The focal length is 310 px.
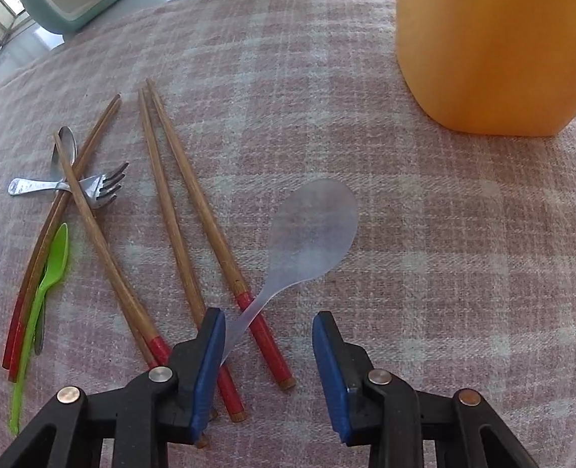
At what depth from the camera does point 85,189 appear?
163 millimetres

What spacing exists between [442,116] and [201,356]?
159mm

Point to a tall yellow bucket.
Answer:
(508, 2)

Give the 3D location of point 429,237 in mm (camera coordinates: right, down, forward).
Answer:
(67, 1, 136)

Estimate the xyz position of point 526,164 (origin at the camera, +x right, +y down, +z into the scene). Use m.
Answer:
(0.140, -0.040, 0.138)

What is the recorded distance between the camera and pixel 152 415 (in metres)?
0.06

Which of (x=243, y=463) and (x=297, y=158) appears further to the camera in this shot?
(x=297, y=158)

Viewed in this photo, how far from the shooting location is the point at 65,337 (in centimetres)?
14.6

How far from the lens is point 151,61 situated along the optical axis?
0.21m

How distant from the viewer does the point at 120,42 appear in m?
0.23

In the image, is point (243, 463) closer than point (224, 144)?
Yes

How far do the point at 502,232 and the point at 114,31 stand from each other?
0.38 meters

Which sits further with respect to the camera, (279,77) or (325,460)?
(279,77)

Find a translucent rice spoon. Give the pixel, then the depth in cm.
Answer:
[314, 234], 14.4 cm

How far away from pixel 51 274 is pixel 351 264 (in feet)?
0.59

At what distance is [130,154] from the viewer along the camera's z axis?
177mm

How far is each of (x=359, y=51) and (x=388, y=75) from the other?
0.03m

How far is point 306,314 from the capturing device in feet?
0.44

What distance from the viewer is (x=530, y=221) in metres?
0.13
